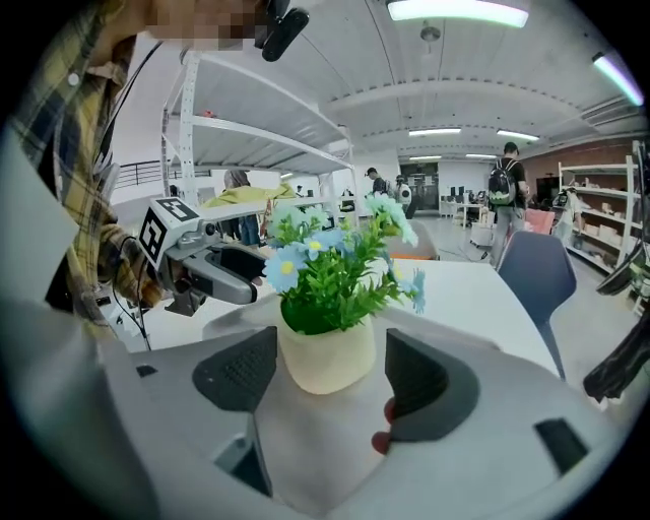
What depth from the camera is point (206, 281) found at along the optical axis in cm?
13.3

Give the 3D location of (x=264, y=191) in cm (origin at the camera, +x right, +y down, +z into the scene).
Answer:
(-39.6, -40.9, 87.4)

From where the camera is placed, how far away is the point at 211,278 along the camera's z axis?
0.13m

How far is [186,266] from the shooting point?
132 mm

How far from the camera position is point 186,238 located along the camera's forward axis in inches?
5.97

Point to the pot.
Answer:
(325, 355)

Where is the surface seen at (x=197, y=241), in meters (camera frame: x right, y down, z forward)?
(-0.167, -0.020, 0.161)

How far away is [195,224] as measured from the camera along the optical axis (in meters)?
0.17

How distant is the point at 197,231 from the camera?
0.17 metres

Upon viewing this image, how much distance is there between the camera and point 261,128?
1.05 metres

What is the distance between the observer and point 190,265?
0.13 m
